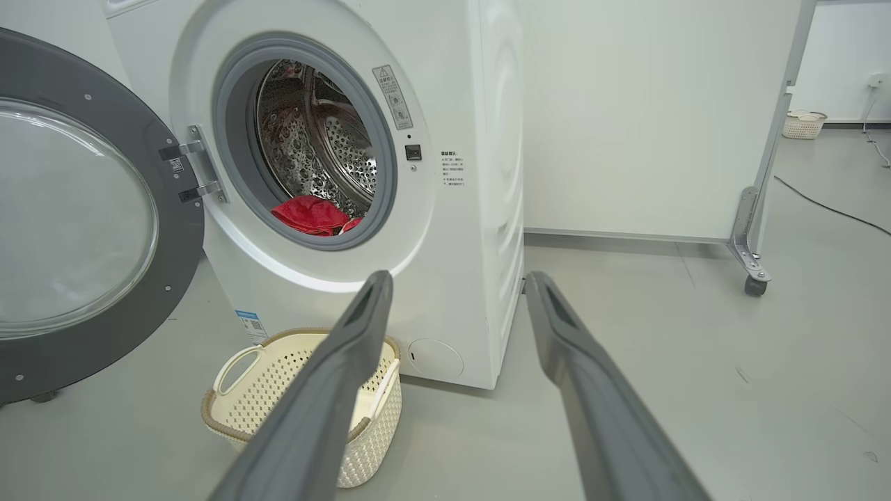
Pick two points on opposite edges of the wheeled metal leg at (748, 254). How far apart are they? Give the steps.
Real size ≈ 24.9 cm
Endpoints: (740, 200), (754, 295)
Apparent size = √((754 - 740)² + (295 - 200)²) = 96 px
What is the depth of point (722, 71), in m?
0.731
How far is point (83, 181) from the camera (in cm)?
43.4
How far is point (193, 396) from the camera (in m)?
0.732
